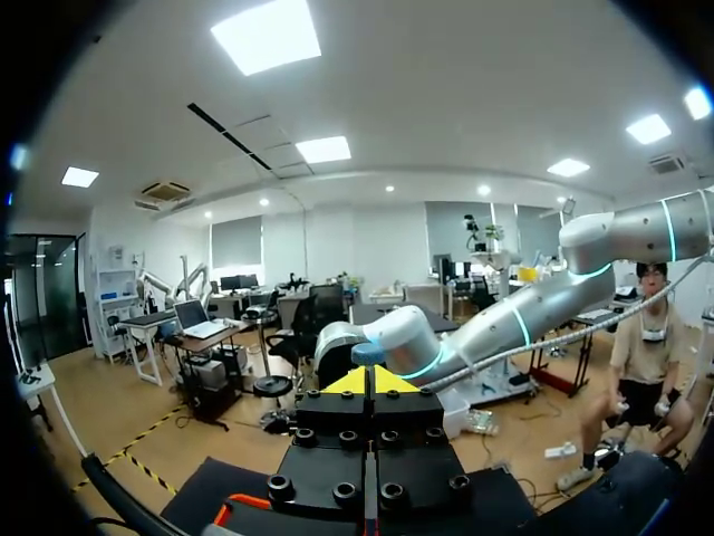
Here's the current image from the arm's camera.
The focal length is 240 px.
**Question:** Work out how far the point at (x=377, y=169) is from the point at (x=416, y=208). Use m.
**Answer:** 1.92 metres

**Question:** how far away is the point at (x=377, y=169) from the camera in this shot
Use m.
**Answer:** 3.20 metres

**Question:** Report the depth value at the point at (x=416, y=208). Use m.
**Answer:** 4.89 metres

